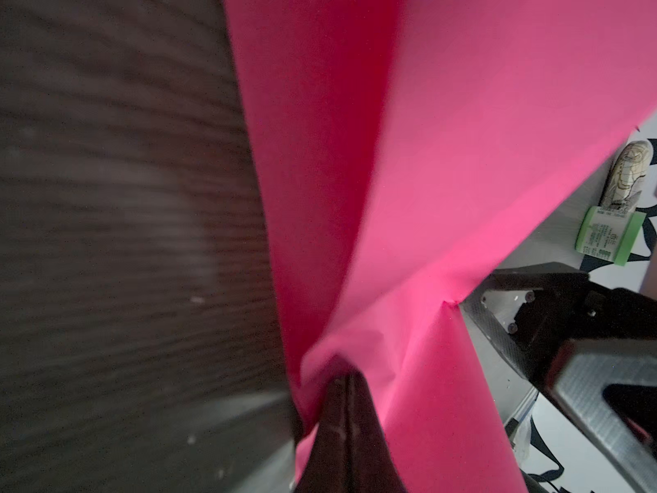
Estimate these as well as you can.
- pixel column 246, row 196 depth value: 0.058 metres
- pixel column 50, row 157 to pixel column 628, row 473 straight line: 0.166 metres
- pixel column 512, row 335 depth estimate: 0.150 metres
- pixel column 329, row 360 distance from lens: 0.084 metres
